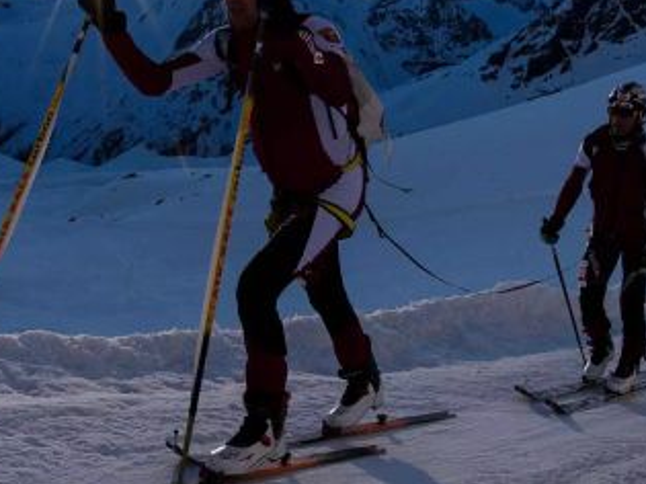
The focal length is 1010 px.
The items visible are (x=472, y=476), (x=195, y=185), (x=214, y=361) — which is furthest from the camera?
(x=195, y=185)

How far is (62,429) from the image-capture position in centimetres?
599

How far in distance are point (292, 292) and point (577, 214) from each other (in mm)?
11134

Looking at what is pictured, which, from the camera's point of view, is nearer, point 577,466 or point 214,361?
point 577,466

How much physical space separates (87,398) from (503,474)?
108 inches

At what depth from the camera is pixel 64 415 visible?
619 cm

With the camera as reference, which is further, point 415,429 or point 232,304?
point 232,304

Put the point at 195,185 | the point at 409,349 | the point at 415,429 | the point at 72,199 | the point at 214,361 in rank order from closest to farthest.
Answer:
the point at 415,429 < the point at 214,361 < the point at 409,349 < the point at 195,185 < the point at 72,199

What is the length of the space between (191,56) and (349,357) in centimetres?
225

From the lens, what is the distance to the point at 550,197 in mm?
37111

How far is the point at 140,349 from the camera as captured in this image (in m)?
8.09

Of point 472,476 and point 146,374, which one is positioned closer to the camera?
point 472,476

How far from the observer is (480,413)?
7571mm

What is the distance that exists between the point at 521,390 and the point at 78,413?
3.69m

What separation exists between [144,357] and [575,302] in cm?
703

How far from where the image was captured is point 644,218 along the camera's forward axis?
9.35 meters

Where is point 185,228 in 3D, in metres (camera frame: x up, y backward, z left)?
(0.59, -44.19, 6.09)

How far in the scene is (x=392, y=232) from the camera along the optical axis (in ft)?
124

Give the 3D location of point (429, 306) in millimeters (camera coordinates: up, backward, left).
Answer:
(-679, -10769, -1113)

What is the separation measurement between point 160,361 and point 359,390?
204 centimetres

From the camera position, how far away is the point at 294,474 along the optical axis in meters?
5.79

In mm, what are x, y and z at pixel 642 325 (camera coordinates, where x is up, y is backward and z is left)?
(-745, -9388, -2866)

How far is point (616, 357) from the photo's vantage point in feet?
34.0
